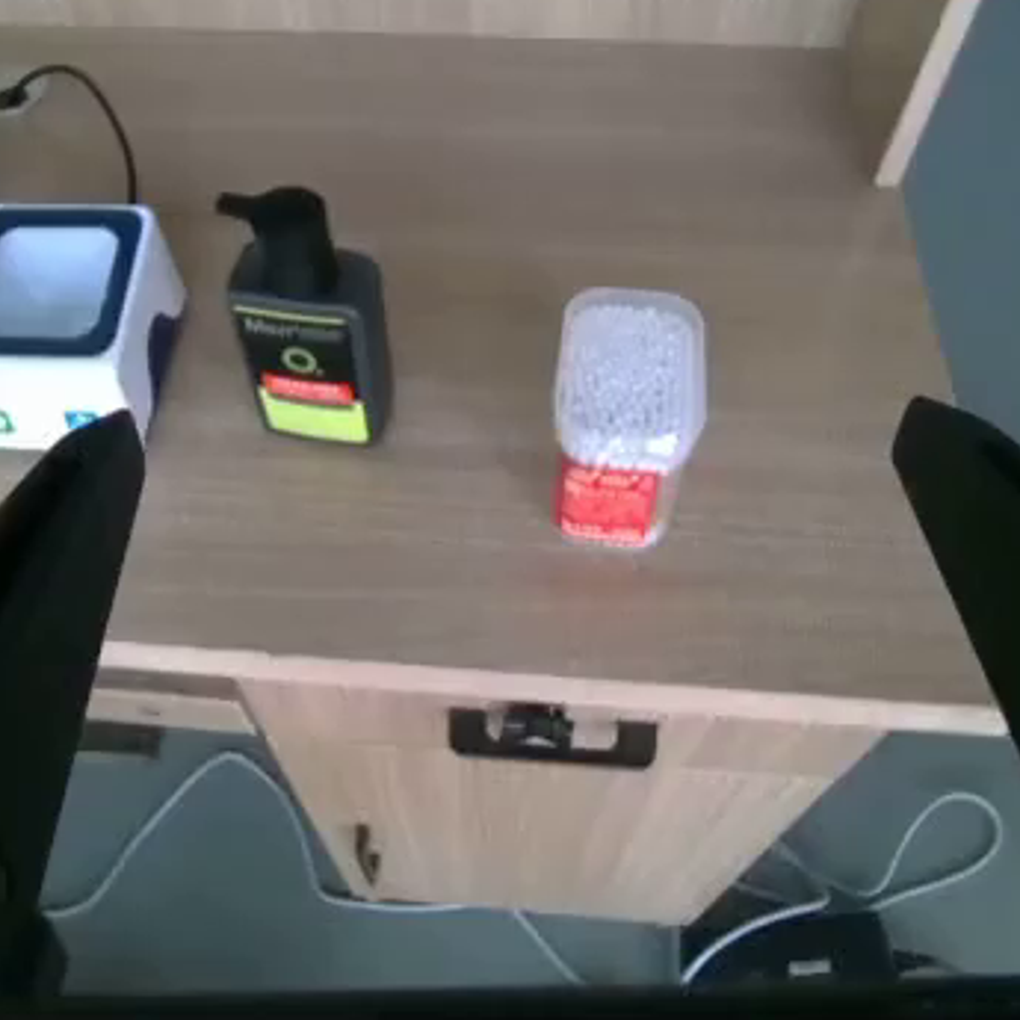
After a horizontal flip of the picture, which one should I tell a viewer is the leftmost, the white barcode scanner near (45, 329) or the red label near (610, 504)?
A: the white barcode scanner
B: the red label
Answer: B
Were this image turned on its side clockwise, would the dark pump bottle near (297, 341) be shown above or below the red label near (610, 504)?
A: below
B: above
Answer: B
Panning which way, right or left, would be a mistake if you want the white barcode scanner near (45, 329) centred in the shot?
A: left
B: right
Answer: B
Which way must the camera pan, left or right, for the dark pump bottle near (297, 341) to leave the frame without ever passing the middle?
A: right
B: left
Answer: A
